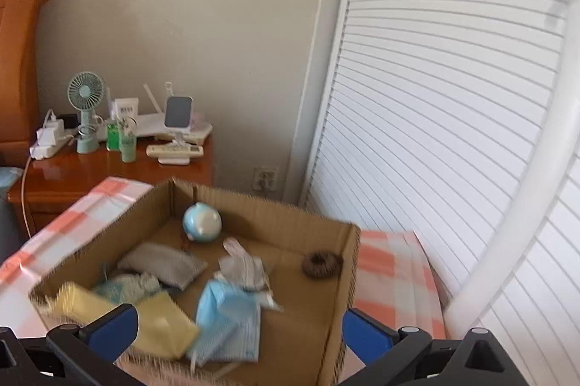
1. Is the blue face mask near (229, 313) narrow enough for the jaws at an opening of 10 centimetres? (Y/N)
Y
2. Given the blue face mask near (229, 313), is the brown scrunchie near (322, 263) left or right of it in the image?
right
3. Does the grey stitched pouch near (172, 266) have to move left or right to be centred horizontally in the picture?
right
